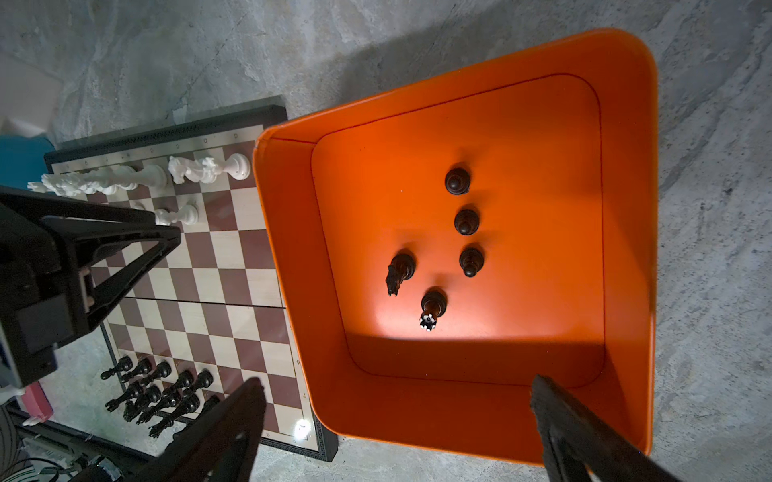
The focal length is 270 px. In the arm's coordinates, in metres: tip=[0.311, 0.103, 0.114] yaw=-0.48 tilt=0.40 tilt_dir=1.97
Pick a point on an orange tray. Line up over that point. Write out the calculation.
Orange tray: at (292, 250)
Going straight down, the gripper lands at: (440, 282)
Gap right in the picture: about -0.089 m
Gap up in the picture: about 0.026 m
Picture right, in the arm's axes = (cos(yaw), sin(yaw)) = (cos(-0.48), sin(-0.48)) = (0.887, -0.462)
Picture up, in the arm's axes = (-sin(yaw), cos(yaw)) = (0.462, 0.887)
Move = gap right * picture right + gap up * picture up = -0.089 * (0.887, -0.462) + 0.026 * (0.462, 0.887) = (-0.067, 0.064) m
Goal = tip + move = (0.311, 0.103) + (-0.067, 0.064) = (0.244, 0.167) m
Distance to move = sqrt((-0.067)^2 + 0.064^2) = 0.093 m
Already lined up (within 0.02 m)? 0.093 >= 0.02, so no
